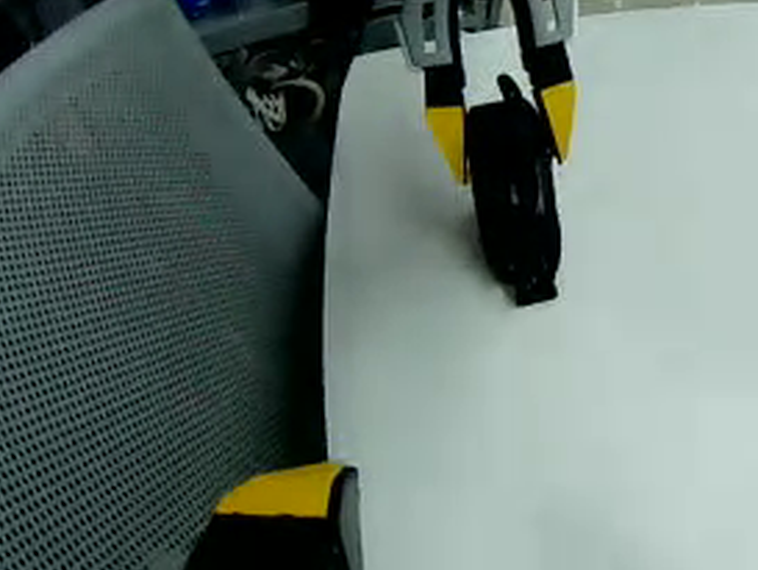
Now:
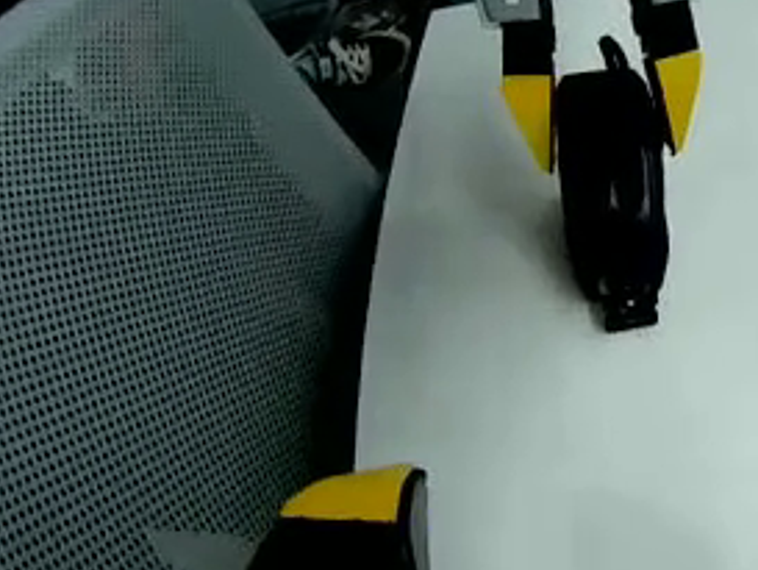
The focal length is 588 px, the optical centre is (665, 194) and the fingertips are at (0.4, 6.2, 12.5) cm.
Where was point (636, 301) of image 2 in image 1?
[538, 278]
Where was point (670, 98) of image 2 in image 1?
[554, 119]
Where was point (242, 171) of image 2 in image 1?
[212, 202]
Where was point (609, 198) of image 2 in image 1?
[511, 196]
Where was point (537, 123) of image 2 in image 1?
[454, 143]
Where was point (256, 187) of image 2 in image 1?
[223, 216]
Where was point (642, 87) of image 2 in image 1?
[532, 111]
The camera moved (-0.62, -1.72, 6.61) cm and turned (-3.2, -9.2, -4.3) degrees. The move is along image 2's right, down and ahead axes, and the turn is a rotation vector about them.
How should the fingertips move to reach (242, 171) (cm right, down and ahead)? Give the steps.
In image 1: (212, 202)
Lens distortion: too large to triangulate
Depth ≈ 22.8 cm
Right of the camera ≈ -20.2 cm
Down from the camera ≈ -1.1 cm
From the fingertips = (right, down, depth) - fingertips = (-20.2, -1.1, 22.8) - (0.4, 6.2, 12.5) = (-20.6, -7.3, 10.3) cm
Between the fingers? no
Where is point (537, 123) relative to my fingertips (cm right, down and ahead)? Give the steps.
In image 1: (454, 143)
Lens distortion: too large to triangulate
Depth ≈ 24.6 cm
Right of the camera = (x - centre x) × depth / focal length = (537 - 665) × 24.6 / 588 = -5.4 cm
Down from the camera = (y - centre y) × depth / focal length = (123 - 194) × 24.6 / 588 = -3.0 cm
From the fingertips = (right, down, depth) - fingertips = (-5.4, -3.0, 24.6) - (0.4, 6.2, 12.5) = (-5.8, -9.2, 12.1) cm
Between the fingers? no
